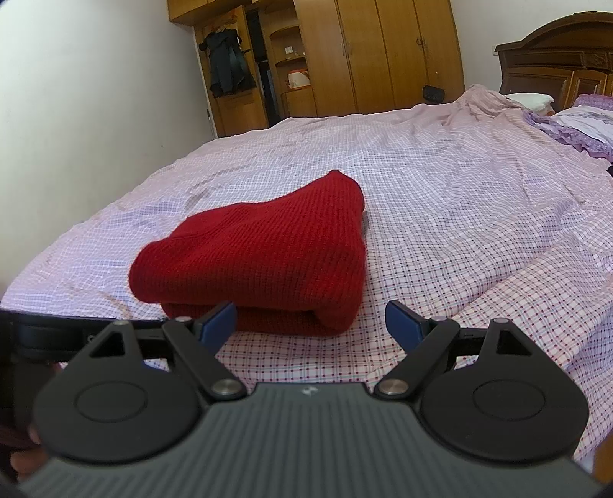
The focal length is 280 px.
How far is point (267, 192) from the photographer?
23.12 inches

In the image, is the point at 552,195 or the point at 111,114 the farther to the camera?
the point at 111,114

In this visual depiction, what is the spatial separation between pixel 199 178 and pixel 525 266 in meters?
0.848

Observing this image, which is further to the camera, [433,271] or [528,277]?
[433,271]

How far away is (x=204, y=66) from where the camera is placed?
2.990 m

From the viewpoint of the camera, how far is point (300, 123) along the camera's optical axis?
1.494 metres

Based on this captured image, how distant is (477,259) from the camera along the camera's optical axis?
0.244m

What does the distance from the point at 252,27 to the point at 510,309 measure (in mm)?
3626

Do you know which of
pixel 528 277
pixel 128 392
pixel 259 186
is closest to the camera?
pixel 128 392

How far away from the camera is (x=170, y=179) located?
3.107 feet

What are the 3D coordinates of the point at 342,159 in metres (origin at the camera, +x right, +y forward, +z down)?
(0.079, 0.685, -0.194)

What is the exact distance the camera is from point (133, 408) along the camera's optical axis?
1.72 inches

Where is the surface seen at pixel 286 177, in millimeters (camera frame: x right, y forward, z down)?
(-53, 651, -140)

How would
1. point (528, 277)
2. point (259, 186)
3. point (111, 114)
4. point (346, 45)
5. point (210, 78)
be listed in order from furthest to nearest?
1. point (210, 78)
2. point (346, 45)
3. point (111, 114)
4. point (259, 186)
5. point (528, 277)

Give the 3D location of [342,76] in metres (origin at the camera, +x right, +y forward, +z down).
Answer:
(0.323, 2.503, -1.596)

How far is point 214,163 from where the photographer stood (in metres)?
0.986

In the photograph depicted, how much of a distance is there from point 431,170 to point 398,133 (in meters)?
0.355

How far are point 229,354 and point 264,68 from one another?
11.376 ft

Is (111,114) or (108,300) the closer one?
(108,300)

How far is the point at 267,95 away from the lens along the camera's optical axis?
3056 mm

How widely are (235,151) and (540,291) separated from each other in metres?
1.095

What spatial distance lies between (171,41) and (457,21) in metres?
3.070

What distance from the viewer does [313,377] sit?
0.640 ft
